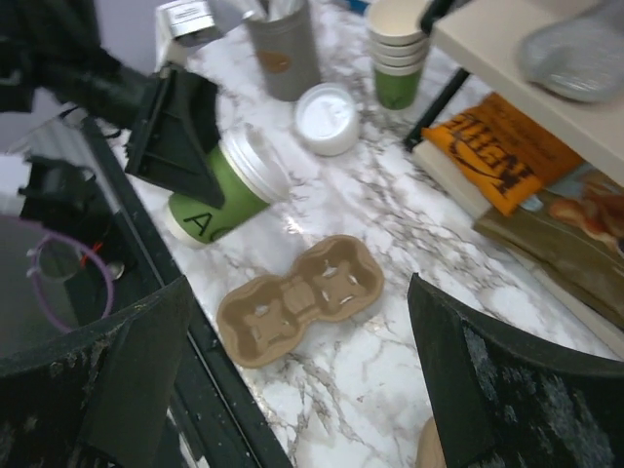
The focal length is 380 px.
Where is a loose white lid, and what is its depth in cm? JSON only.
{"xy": [327, 117], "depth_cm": 58.0}
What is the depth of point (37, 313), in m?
0.56
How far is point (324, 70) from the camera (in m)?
0.69
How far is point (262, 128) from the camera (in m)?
0.65
